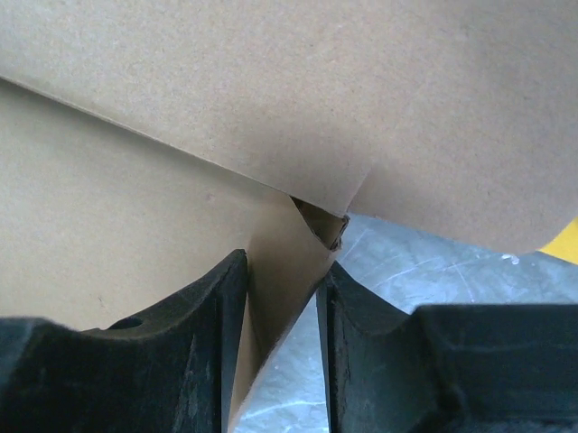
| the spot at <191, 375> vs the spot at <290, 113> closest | the spot at <191, 375> |
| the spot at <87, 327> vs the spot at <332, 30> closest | the spot at <332, 30> |
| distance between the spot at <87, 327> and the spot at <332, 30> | 19 cm |
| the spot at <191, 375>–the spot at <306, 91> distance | 9 cm |
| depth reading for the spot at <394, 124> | 12 cm |
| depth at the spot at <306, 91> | 11 cm |
